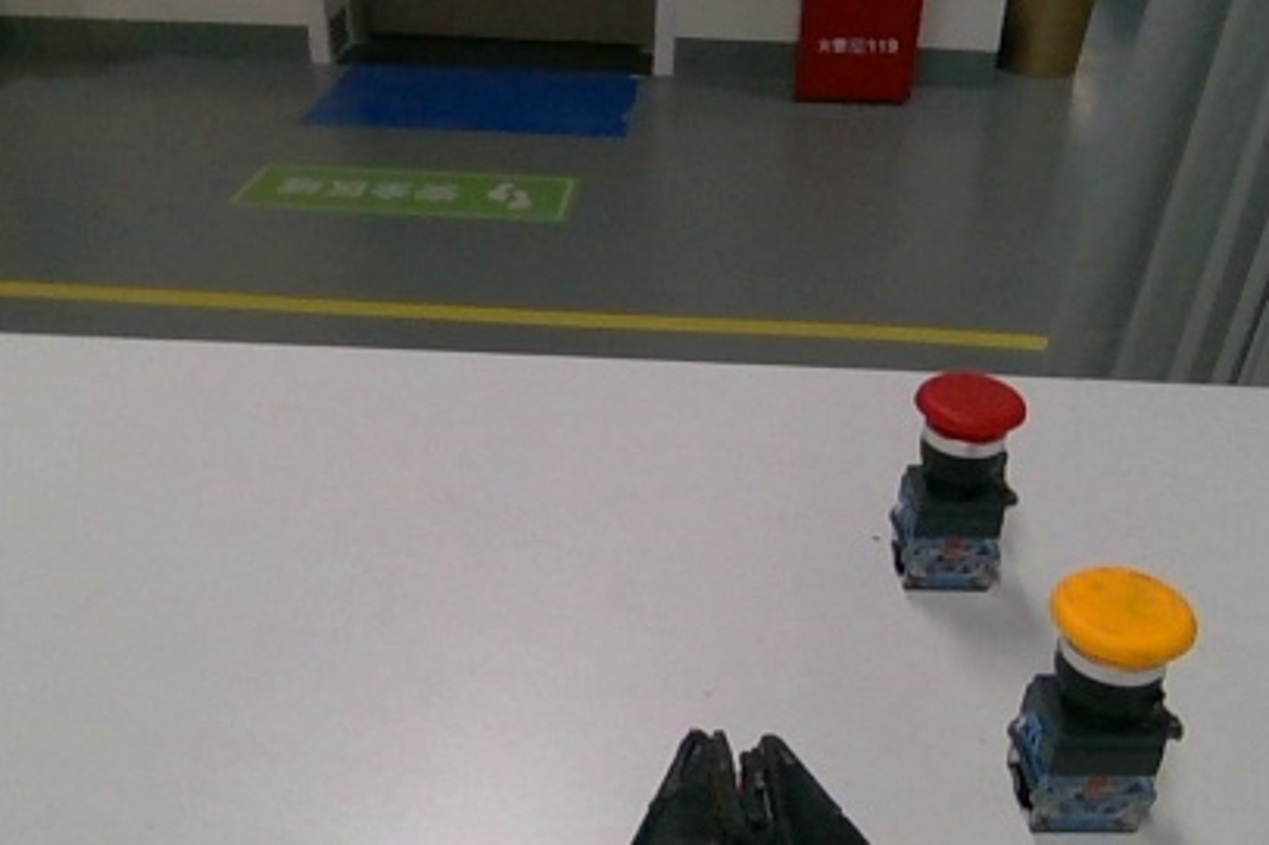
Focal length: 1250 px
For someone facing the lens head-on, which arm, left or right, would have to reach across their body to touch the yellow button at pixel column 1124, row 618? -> Right
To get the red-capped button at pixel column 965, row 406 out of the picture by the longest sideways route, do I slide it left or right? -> Left
